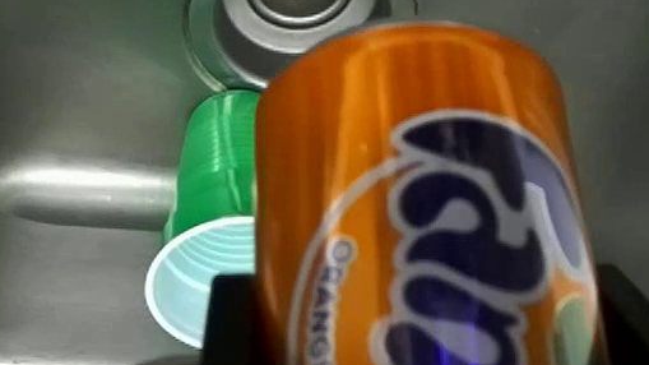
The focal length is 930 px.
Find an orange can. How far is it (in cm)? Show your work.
Location: (425, 152)
Endpoints: (260, 308), (591, 257)
Apparent size = √((591 − 260)² + (308 − 257)²) = 335 px
Real size ≈ 5.1 cm
Distance = focal length × real size / apparent size = 930 × 5.1 / 335 = 14.2 cm
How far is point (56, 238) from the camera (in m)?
0.520
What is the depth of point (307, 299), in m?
0.138
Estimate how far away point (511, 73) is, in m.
0.148
